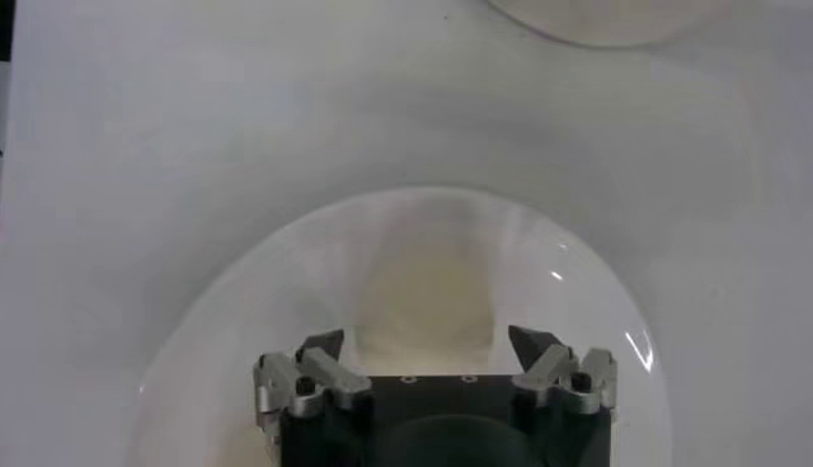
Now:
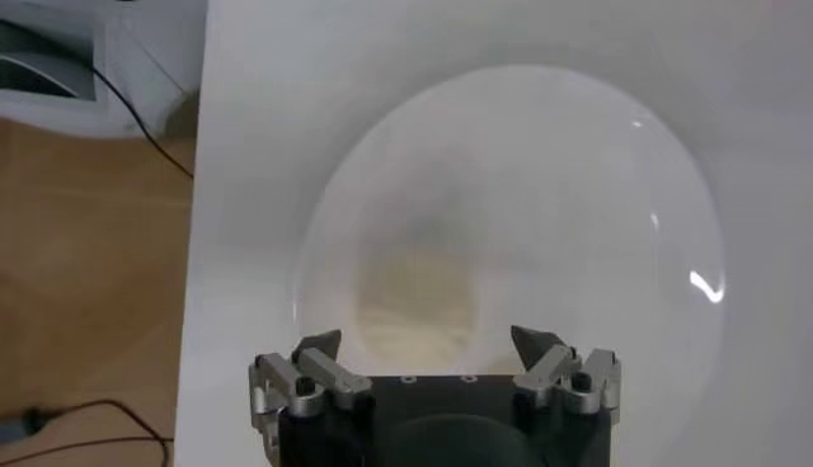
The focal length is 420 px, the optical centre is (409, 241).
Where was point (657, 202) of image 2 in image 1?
[584, 327]
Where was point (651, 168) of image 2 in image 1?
[573, 290]
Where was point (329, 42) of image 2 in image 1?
[171, 162]
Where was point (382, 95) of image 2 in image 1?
[242, 222]
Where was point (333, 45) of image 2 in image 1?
[176, 165]
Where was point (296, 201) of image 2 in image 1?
[131, 360]
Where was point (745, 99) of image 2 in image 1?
[675, 199]
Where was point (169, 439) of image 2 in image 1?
out of view
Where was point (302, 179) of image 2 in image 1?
[139, 332]
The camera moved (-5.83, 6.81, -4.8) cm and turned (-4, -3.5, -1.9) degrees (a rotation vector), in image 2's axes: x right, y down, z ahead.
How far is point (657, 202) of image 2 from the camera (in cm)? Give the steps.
In image 1: (584, 327)
Lens distortion: small
Without the rotation = (584, 327) rotated by (4, 3.5, 1.9) degrees = (610, 305)
Shift in y = 305 - 202 = 103 px
Pixels from centre = 305 - 241 = 64 px
Depth = (focal length * move down - pixels from centre * move ahead) / shift = (420 * 6.81 - 64 * (-4.8)) / 103 = (2860.2 - (-307.2)) / 103 = 3167.4 / 103 = 30.8 cm
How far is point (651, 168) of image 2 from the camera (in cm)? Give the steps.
In image 1: (573, 290)
Lens distortion: small
Without the rotation = (573, 290) rotated by (4, 3.5, 1.9) degrees = (601, 267)
Shift in y = 267 - 168 = 99 px
Pixels from centre = 267 - 241 = 26 px
Depth = (focal length * move down - pixels from centre * move ahead) / shift = (420 * 6.81 - 26 * (-4.8)) / 99 = (2860.2 - (-124.8)) / 99 = 2985 / 99 = 30.2 cm
